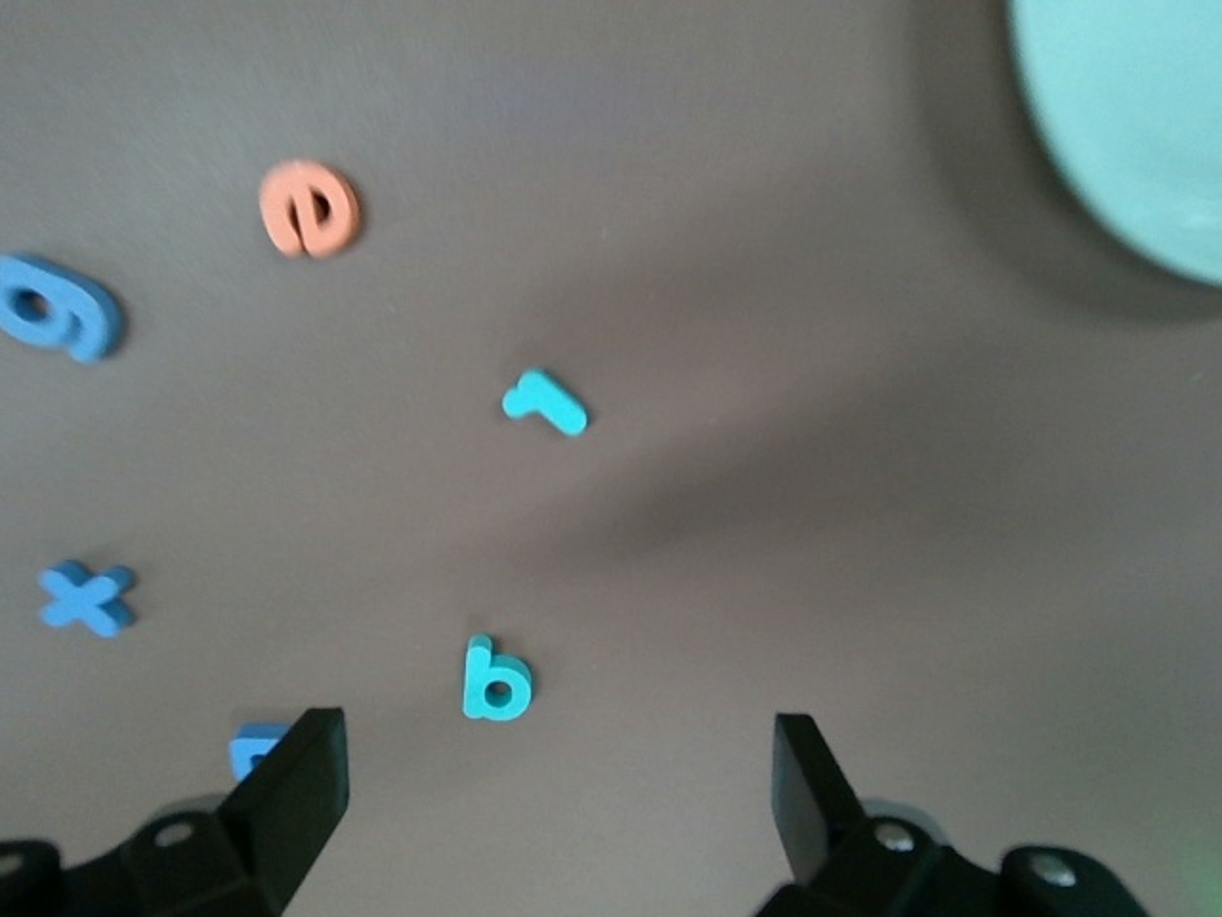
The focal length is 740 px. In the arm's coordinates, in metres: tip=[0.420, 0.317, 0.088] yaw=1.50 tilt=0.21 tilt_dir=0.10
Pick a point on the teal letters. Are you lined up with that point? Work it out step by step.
Teal letters: pixel (548, 404)
Going straight down, the gripper lands at: (571, 540)
Gap right in the picture ≈ -0.006 m
Gap up in the picture ≈ 0.052 m
Picture right, in the arm's axes = (cos(yaw), sin(yaw)) = (cos(1.50), sin(1.50)) = (0.071, 0.997)
Picture up, in the arm's axes = (-sin(yaw), cos(yaw)) = (-0.997, 0.071)
Move = gap right · picture right + gap up · picture up = -0.006 · (0.071, 0.997) + 0.052 · (-0.997, 0.071) = (-0.052, -0.002) m
Goal = tip + move = (0.420, 0.317) + (-0.052, -0.002) = (0.368, 0.315) m
Distance to move = √((-0.052)² + (-0.002)²) = 0.052 m
Lined up (within 0.02 m)? 0.052 ≥ 0.02, so no
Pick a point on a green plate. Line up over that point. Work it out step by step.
Green plate: pixel (1125, 115)
Going straight down, the gripper lands at: (571, 540)
Gap right in the picture ≈ 0.165 m
Gap up in the picture ≈ 0.135 m
Picture right, in the arm's axes = (cos(yaw), sin(yaw)) = (cos(1.50), sin(1.50)) = (0.071, 0.997)
Picture up, in the arm's axes = (-sin(yaw), cos(yaw)) = (-0.997, 0.071)
Move = gap right · picture right + gap up · picture up = 0.165 · (0.071, 0.997) + 0.135 · (-0.997, 0.071) = (-0.123, 0.174) m
Goal = tip + move = (0.420, 0.317) + (-0.123, 0.174) = (0.297, 0.491) m
Distance to move = √((-0.123)² + 0.174²) = 0.213 m
Lined up to begin with (within 0.02 m)? 0.213 ≥ 0.02, so no
